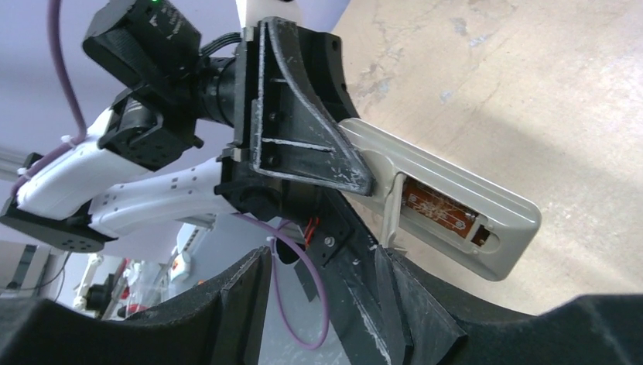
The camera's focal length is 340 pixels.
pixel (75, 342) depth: 39 mm
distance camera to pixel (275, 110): 225 mm
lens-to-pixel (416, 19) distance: 469 mm
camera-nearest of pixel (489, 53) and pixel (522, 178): Pixel (522, 178)
